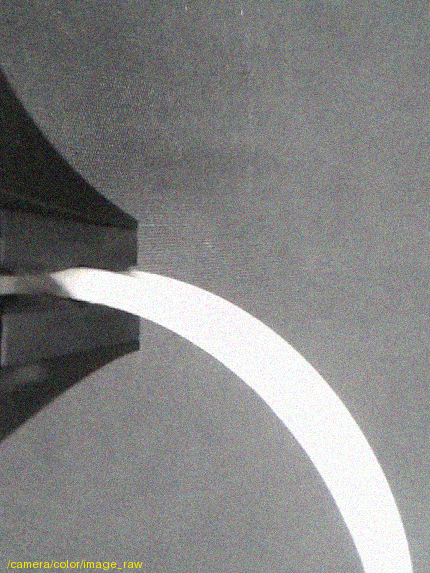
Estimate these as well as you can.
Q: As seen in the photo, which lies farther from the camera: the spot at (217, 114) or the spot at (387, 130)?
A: The spot at (387, 130).
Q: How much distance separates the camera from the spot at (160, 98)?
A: Approx. 311 mm.
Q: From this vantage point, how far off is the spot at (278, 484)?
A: Approx. 389 mm.
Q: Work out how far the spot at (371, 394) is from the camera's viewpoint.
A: Approx. 433 mm.
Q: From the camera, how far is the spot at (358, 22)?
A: Approx. 386 mm.
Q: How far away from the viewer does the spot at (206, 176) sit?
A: Approx. 328 mm.
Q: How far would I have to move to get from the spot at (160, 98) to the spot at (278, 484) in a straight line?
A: Approx. 329 mm.
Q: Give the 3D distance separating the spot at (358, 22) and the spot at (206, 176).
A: Approx. 203 mm.
